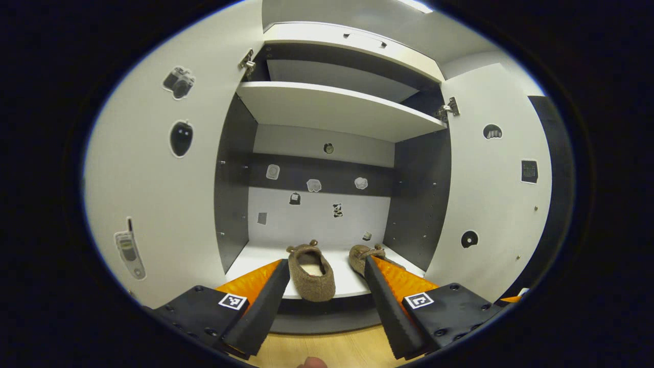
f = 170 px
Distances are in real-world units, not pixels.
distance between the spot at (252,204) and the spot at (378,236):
50.2 cm.
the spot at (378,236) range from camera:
61.5 cm.
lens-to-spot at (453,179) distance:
31.1 cm.
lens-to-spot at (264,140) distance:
49.0 cm.
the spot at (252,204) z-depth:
51.0 cm.
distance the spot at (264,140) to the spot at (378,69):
44.6 cm.
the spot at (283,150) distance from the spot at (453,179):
50.4 cm.
